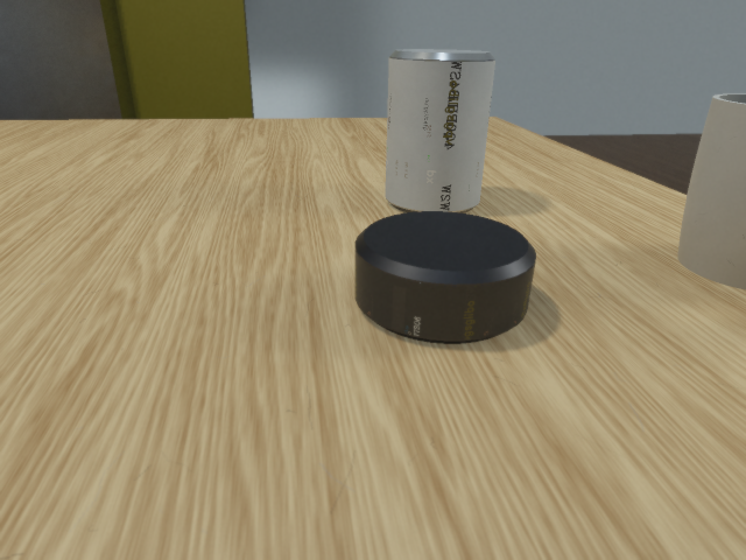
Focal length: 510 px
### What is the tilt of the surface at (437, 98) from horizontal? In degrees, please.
90

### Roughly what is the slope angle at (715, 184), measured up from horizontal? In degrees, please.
87

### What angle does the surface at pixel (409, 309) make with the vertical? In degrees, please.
0

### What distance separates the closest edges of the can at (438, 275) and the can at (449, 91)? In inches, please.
3.4

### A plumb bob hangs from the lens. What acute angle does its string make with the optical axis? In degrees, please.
64

